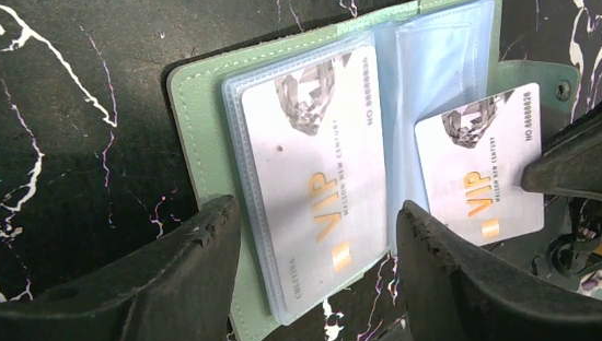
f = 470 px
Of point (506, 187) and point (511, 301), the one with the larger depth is point (506, 187).
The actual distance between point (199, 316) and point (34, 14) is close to 76 millimetres.
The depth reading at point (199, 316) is 103 millimetres.
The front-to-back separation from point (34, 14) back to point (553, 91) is 104 millimetres.
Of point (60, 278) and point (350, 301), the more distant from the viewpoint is point (350, 301).
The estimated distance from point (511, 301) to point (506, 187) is 162 millimetres.
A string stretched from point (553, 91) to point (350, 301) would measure 133 millimetres.
